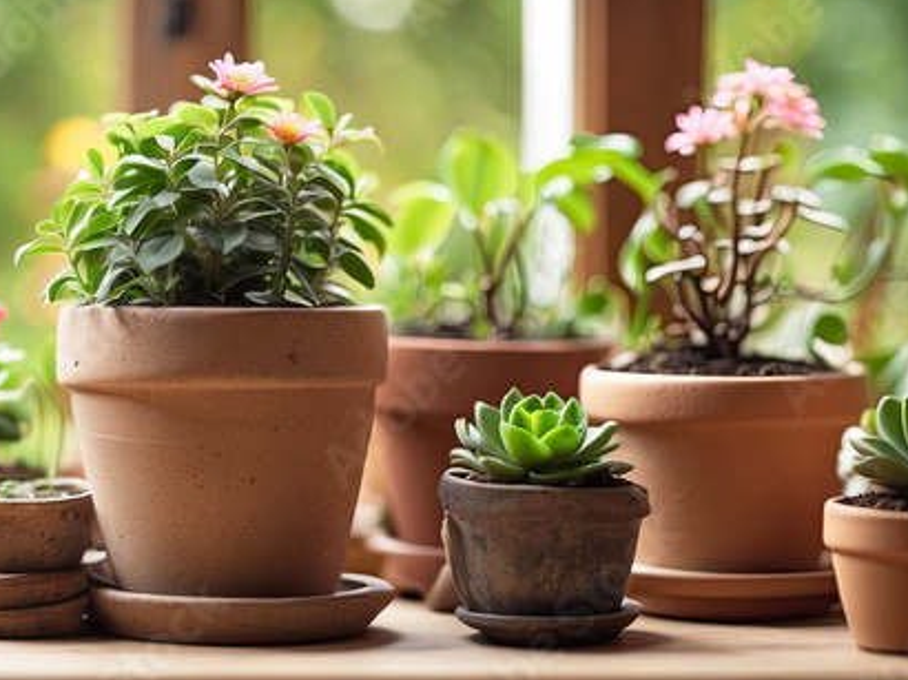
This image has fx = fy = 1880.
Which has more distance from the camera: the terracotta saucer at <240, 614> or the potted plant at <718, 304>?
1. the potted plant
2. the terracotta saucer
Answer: 1.
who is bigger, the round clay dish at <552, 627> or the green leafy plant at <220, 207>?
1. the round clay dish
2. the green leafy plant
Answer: 2.
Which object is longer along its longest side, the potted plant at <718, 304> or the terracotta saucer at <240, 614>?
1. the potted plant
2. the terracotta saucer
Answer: 1.
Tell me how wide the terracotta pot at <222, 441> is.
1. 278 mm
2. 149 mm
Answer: 2.
